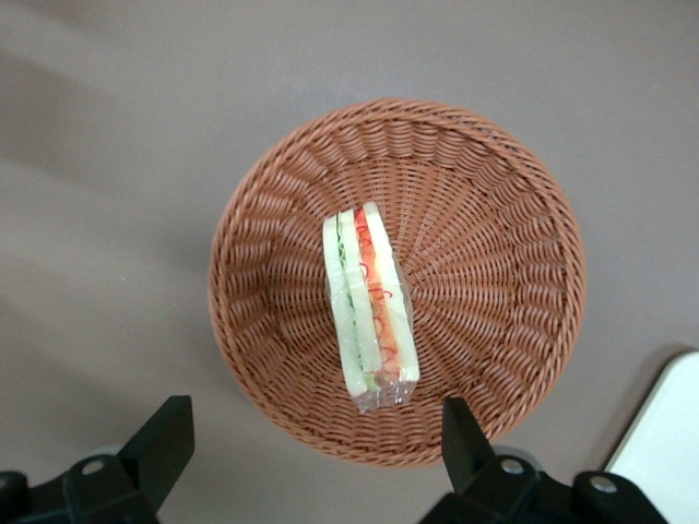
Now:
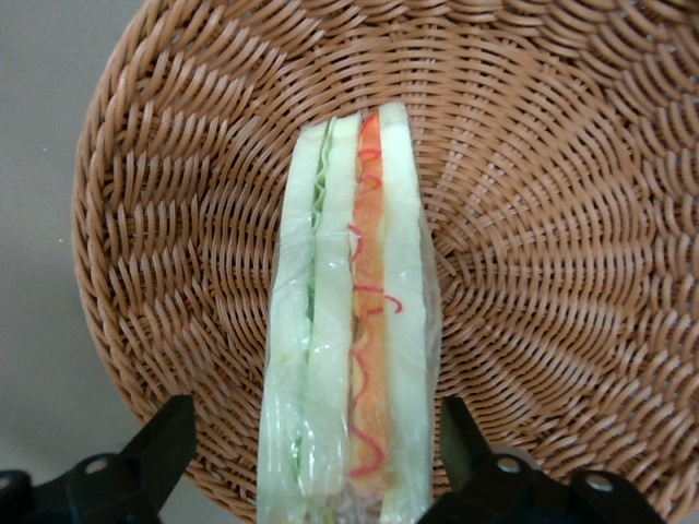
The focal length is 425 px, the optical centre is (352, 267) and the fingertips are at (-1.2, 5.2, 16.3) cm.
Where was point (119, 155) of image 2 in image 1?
[233, 247]
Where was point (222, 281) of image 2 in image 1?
[283, 310]
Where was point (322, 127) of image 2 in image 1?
[334, 218]
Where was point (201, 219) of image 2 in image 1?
[267, 277]
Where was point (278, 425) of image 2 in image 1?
[350, 350]
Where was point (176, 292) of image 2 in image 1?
[259, 320]
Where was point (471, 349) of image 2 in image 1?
[432, 325]
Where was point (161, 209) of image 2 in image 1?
[249, 273]
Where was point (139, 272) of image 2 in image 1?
[241, 310]
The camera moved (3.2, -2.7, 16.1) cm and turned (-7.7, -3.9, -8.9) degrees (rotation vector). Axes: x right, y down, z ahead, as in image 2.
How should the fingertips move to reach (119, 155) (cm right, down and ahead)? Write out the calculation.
In image 1: (233, 247)
Lens distortion: small
Without the rotation = (233, 247) rotated by (7.7, 3.9, 8.9) degrees = (271, 174)
Disparity in x = 271 − 119 = 152 px
Pixels from centre = 271 − 352 = -81 px
Depth = (focal length × move right − pixels from centre × move ahead) ÷ disparity = (425 × 3.2 − (-81) × 16.1) ÷ 152 = (1360 − (-1304.1)) ÷ 152 = 2664.1 ÷ 152 = 17.5 cm
Right of the camera = (x − centre x) × depth ÷ focal length = (119 − 352) × 17.5 ÷ 425 = -9.6 cm
Down from the camera = (y − centre y) × depth ÷ focal length = (155 − 267) × 17.5 ÷ 425 = -4.6 cm
From the fingertips = (right, down, depth) − fingertips = (-9.6, -4.6, 17.5) − (-1.2, 5.2, 16.3) = (-8.4, -9.8, 1.2) cm
Between the fingers? no
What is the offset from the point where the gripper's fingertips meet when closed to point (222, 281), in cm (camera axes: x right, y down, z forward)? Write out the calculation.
In image 1: (283, 310)
Lens distortion: small
Without the rotation = (283, 310) rotated by (7.7, 3.9, 8.9) degrees = (311, 244)
Disparity in x = 311 − 222 = 89 px
Pixels from centre = 311 − 352 = -41 px
Depth = (focal length × move right − pixels from centre × move ahead) ÷ disparity = (425 × 3.2 − (-41) × 16.1) ÷ 89 = (1360 − (-660.1)) ÷ 89 = 2020.1 ÷ 89 = 22.7 cm
Right of the camera = (x − centre x) × depth ÷ focal length = (222 − 352) × 22.7 ÷ 425 = -6.9 cm
Down from the camera = (y − centre y) × depth ÷ focal length = (281 − 267) × 22.7 ÷ 425 = 0.7 cm
From the fingertips = (right, down, depth) − fingertips = (-6.9, 0.7, 22.7) − (-1.2, 5.2, 16.3) = (-5.7, -4.5, 6.4) cm
Between the fingers? no
